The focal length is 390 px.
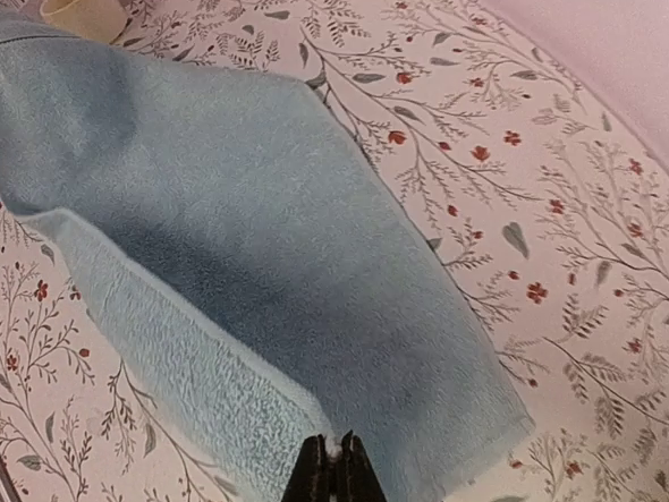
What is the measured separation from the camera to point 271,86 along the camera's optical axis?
33.7 centimetres

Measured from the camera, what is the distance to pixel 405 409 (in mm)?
241

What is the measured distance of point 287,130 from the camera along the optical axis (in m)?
0.322

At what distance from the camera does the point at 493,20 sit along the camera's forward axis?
37.4 cm

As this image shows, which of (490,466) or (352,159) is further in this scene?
(352,159)

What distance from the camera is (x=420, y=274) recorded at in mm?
277

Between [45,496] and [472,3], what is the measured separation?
68.3cm

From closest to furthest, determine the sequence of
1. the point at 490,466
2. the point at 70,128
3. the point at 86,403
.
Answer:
the point at 490,466 → the point at 86,403 → the point at 70,128

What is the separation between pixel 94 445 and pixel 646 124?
0.609m

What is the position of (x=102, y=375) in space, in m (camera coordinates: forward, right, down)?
(0.259, -0.184, 0.099)

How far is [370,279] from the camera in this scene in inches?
10.97

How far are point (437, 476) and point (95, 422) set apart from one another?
10.27 inches

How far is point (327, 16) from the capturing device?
380 millimetres

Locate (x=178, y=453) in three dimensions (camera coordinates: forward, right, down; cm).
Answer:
(23.9, -11.3, 14.7)

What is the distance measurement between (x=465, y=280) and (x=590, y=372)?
128mm

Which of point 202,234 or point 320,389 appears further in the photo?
point 202,234

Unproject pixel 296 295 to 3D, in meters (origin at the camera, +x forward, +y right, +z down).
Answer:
(0.275, -0.027, 0.032)

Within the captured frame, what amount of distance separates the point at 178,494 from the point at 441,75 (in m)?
0.428

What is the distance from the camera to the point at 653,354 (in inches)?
9.60

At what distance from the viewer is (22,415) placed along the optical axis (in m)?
0.245

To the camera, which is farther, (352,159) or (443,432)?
(352,159)

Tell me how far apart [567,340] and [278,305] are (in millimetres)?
221

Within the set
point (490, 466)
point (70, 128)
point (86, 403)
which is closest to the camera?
point (490, 466)
